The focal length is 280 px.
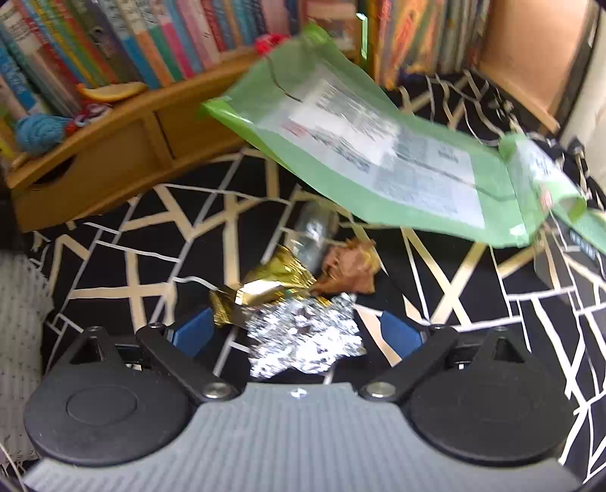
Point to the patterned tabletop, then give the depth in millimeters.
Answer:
(114, 242), 216 millimeters

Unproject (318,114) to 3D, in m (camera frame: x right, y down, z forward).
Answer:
(0.016, -0.114, 0.232)

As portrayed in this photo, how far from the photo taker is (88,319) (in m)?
0.17

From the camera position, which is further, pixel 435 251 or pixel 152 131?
pixel 152 131

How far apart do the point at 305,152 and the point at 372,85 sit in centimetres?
15.0

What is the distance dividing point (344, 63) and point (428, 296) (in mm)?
238

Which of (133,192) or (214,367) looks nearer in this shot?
(214,367)

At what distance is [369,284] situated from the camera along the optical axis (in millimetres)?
180

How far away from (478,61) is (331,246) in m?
0.37

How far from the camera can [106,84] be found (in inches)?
8.37

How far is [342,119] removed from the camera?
9.46 inches

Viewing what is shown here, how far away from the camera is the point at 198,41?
0.21m

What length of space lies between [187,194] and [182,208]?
0.02m

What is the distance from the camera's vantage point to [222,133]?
0.903 feet

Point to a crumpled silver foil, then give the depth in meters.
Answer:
(307, 337), 0.161 meters

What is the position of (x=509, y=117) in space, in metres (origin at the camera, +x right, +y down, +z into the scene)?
(0.286, -0.173, 0.279)

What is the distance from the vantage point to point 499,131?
293 mm

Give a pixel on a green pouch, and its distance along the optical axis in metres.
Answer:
(379, 159), 0.229 metres

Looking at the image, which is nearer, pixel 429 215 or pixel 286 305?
pixel 286 305

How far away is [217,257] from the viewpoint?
20.5cm
